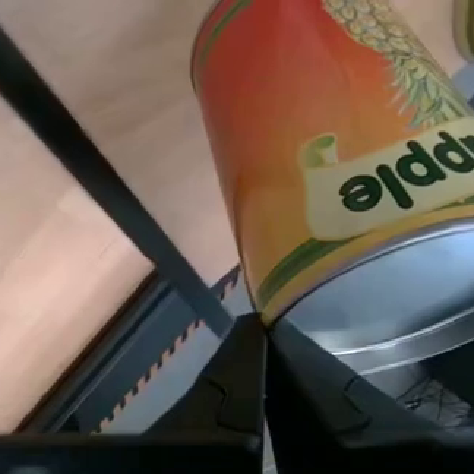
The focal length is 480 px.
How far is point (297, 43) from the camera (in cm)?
11.4
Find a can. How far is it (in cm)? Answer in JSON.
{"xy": [405, 246], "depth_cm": 9.0}
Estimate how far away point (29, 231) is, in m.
0.336
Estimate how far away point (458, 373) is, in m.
2.272
